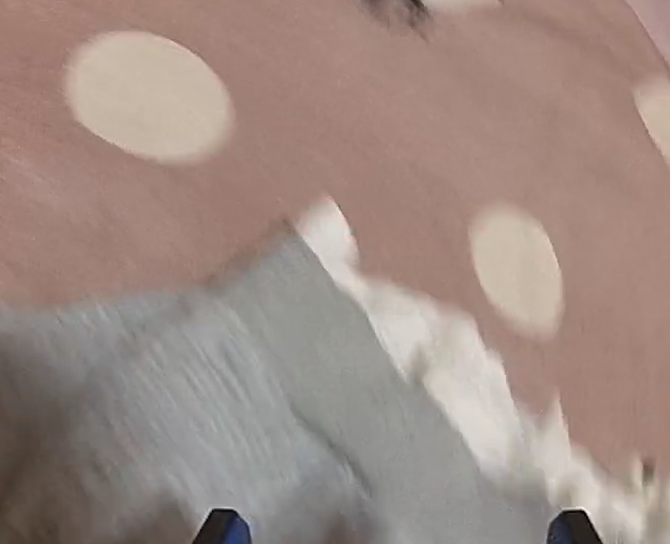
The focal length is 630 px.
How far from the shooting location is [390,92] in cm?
29.5

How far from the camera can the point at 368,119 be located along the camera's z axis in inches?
11.25

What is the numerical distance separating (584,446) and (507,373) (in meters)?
0.060

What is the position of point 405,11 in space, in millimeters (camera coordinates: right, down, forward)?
(32, -134, 304)

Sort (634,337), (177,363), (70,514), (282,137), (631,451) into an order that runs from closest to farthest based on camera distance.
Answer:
(70,514) < (177,363) < (282,137) < (631,451) < (634,337)

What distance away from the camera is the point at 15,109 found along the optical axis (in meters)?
0.194

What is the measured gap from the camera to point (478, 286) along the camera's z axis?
0.296m

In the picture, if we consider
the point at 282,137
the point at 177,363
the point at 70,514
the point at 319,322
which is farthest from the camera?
the point at 282,137

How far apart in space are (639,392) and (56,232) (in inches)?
12.63

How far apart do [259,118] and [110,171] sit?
0.234 feet

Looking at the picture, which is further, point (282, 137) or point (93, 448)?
point (282, 137)

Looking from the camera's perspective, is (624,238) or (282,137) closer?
(282,137)

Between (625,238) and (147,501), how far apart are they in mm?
322

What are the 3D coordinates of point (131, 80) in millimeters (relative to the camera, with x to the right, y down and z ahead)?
(-78, -74, 227)

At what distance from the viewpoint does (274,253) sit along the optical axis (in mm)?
221

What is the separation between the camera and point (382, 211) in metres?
0.274

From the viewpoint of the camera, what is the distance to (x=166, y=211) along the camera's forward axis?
21.3 centimetres

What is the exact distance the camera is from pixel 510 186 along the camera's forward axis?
0.324 m

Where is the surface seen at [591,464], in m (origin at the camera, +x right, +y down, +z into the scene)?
(0.126, 0.093, 0.283)

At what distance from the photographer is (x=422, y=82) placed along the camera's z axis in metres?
0.305

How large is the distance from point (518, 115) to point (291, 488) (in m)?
0.237

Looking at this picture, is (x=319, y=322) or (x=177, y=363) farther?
(x=319, y=322)

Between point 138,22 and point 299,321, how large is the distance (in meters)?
0.139
